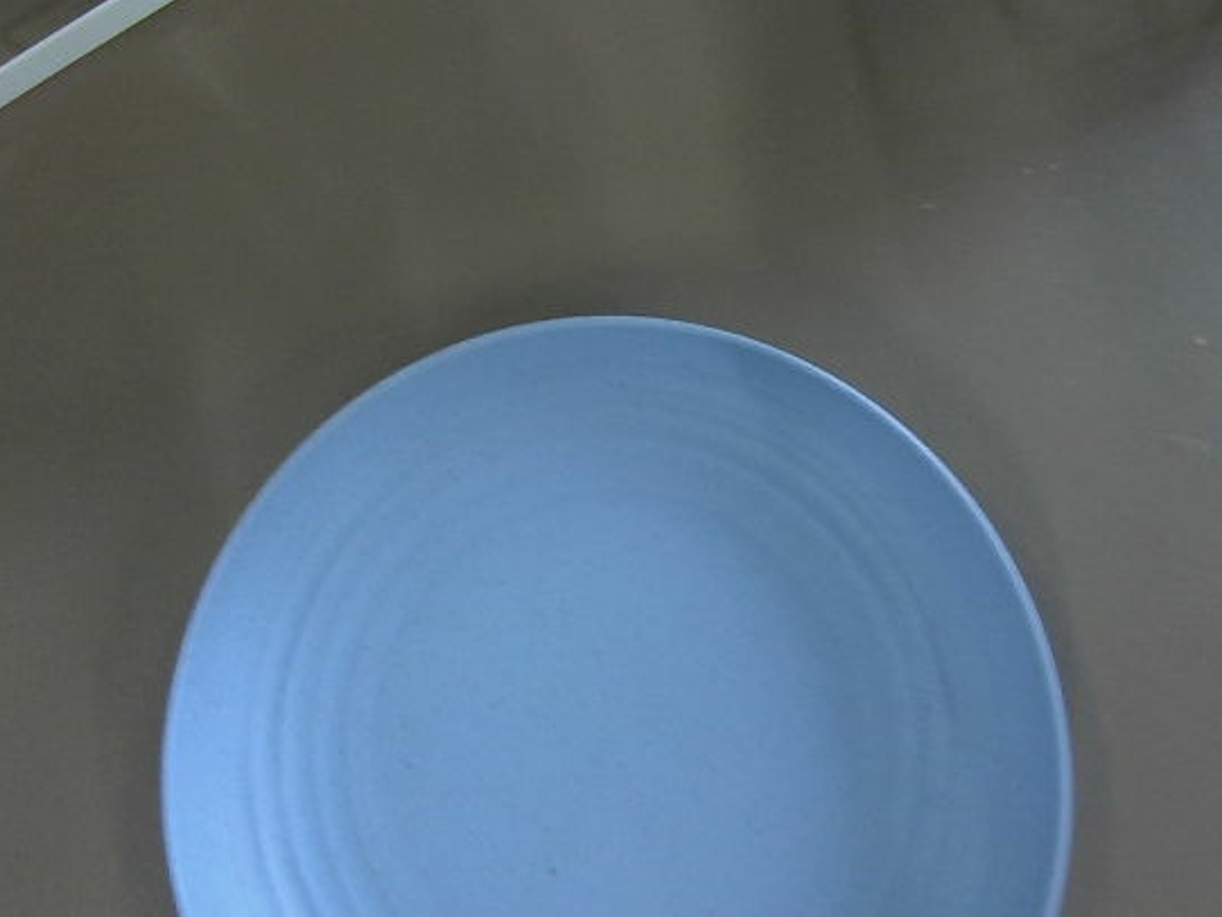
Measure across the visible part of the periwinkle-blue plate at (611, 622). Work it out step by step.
Actual size ~ 21.0 cm
Edges: (193, 617), (1035, 617)
Size in the image = 1035 - 193 = 842 px
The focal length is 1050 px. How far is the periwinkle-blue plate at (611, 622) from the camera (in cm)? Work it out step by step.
Depth = focal length * actual size / size in the image = 1050 * 21.0 / 842 = 26.2 cm
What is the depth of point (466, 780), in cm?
27.6
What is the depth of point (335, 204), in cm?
29.3
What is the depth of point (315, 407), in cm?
28.8
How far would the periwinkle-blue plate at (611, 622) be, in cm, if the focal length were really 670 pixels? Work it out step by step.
Depth = focal length * actual size / size in the image = 670 * 21.0 / 842 = 16.7 cm
